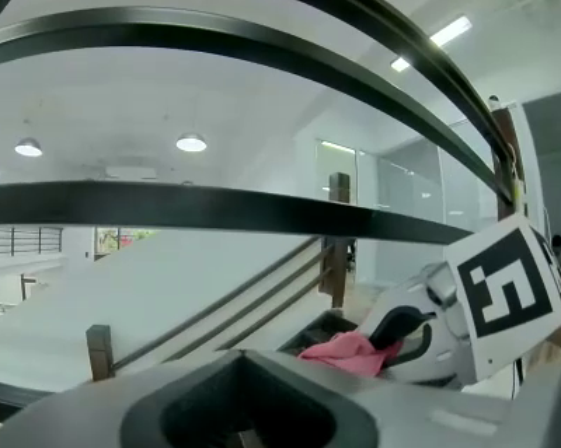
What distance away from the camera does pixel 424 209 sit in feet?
9.21

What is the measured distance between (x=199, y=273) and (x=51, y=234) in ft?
21.09

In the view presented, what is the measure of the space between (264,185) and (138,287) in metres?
2.97

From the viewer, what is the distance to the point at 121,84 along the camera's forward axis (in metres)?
2.60

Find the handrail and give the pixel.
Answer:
(147, 206)

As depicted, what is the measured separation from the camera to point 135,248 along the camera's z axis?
118.1cm

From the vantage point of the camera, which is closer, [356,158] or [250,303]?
[250,303]

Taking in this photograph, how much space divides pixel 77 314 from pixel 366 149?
4.23 m

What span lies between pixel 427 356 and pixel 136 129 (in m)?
5.24

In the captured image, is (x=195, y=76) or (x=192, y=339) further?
(x=195, y=76)

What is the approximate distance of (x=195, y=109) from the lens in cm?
366.1

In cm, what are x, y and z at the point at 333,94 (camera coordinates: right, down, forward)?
(53.0, -124.3, 192.3)

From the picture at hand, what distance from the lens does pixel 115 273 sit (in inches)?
43.31

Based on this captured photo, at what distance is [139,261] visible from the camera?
1.18 m

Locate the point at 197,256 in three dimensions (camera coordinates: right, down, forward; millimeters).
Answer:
(-565, 220, 1347)

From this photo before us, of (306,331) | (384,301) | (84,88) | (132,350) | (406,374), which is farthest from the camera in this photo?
(84,88)

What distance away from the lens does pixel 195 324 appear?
1.27 m

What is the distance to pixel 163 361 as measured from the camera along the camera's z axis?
113.5 cm
